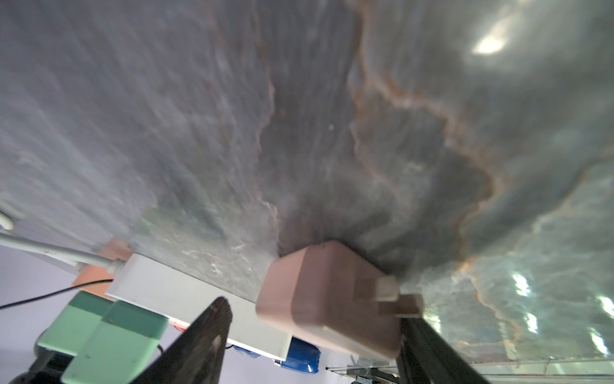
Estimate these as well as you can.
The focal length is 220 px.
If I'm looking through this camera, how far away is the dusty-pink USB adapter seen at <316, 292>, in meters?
0.069 m
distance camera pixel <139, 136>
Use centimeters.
7.1 cm
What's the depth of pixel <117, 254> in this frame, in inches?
8.6 in
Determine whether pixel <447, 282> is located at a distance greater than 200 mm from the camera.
nope
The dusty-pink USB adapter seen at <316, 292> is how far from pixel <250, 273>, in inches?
3.4 in
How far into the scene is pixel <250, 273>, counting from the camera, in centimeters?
14.1 cm
